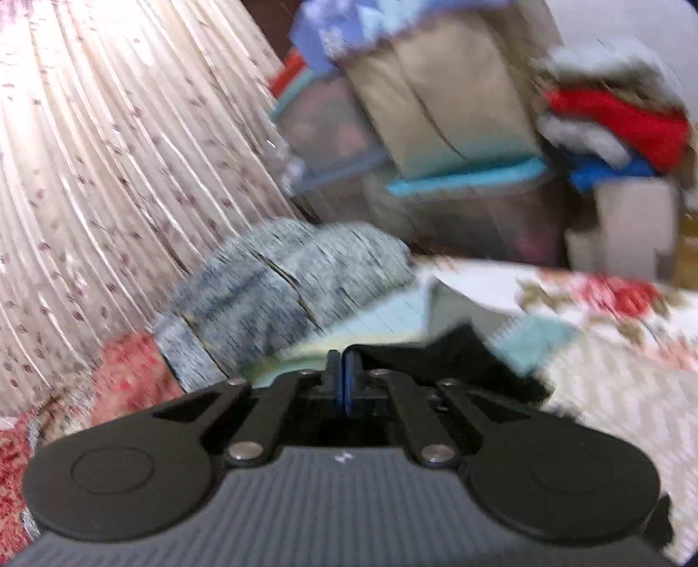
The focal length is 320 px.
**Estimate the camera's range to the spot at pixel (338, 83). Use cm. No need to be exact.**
Looks like 60 centimeters.

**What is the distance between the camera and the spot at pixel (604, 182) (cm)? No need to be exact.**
About 30 centimeters from the camera.

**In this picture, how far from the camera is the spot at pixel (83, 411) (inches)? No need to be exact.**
Roughly 20 inches from the viewpoint.

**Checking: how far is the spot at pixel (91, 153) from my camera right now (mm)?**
873 millimeters from the camera.

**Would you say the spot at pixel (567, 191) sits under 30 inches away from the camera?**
Yep

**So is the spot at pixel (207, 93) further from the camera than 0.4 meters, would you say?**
Yep

